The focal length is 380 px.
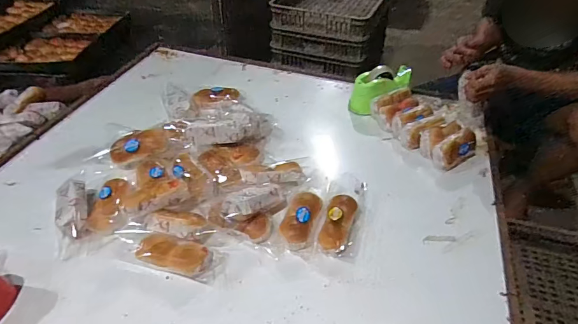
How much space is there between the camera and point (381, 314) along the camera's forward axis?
0.666 metres

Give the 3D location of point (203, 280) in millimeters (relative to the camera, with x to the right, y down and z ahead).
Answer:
(-160, 222, 708)

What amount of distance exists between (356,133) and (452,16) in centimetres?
124.7

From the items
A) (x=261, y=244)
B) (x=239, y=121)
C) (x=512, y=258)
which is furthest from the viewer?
(x=512, y=258)

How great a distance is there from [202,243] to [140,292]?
13.9 cm

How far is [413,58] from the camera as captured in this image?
2.050m

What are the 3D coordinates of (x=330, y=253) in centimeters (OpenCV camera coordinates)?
(8.1, 18.0, 74.6)

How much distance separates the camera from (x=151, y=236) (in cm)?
77.9

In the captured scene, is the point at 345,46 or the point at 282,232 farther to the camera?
the point at 345,46

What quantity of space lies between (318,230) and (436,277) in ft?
0.782

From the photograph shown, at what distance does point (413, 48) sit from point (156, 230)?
1778 millimetres

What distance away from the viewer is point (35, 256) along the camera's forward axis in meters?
0.750

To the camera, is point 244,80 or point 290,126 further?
point 244,80

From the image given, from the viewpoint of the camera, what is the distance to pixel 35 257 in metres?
0.750

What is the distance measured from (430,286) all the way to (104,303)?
1.962 ft

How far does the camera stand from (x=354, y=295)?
2.263 ft

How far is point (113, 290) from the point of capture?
70.3cm

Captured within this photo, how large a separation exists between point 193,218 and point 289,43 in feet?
3.302

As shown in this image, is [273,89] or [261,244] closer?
[261,244]

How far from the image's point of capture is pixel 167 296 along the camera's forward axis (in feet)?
2.253

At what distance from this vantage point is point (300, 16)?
1.489 metres

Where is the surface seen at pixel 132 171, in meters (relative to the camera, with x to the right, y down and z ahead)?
(-0.380, 0.022, 0.919)

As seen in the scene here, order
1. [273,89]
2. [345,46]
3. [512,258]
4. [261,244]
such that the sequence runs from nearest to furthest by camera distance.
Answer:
[261,244]
[512,258]
[273,89]
[345,46]
